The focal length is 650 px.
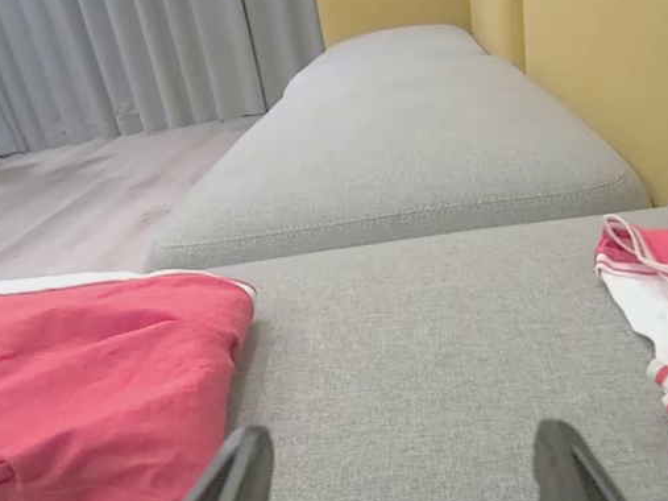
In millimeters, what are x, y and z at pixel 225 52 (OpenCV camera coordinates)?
(-582, -1061, 3937)

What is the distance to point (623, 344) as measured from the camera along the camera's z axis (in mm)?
280

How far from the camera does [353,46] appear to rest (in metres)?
2.489

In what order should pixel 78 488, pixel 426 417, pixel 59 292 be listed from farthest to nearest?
pixel 59 292, pixel 426 417, pixel 78 488

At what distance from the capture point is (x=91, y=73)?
4.024 metres

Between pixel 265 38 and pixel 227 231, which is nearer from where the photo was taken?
pixel 227 231

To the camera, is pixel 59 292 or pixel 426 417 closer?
pixel 426 417

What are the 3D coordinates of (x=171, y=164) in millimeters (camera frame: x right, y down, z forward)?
(-707, -361, 3070)

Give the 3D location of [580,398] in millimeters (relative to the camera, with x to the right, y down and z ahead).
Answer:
(99, 58, 248)

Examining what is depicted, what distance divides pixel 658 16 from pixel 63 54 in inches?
151.59

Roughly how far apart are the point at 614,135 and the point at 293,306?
2.119 feet

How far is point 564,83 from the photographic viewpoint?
1176mm

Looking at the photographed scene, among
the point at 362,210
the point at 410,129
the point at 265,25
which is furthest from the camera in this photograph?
the point at 265,25

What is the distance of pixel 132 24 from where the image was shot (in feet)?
12.870

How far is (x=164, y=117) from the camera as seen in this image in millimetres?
4071

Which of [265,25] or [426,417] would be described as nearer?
[426,417]

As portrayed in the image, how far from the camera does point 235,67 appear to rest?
3.960m

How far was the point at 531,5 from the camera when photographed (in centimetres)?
150.8

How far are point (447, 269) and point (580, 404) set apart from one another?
16.2cm

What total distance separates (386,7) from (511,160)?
2365 mm

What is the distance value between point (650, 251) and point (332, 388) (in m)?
0.172

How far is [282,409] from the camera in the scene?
0.280 m

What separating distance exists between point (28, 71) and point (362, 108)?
350.2 centimetres
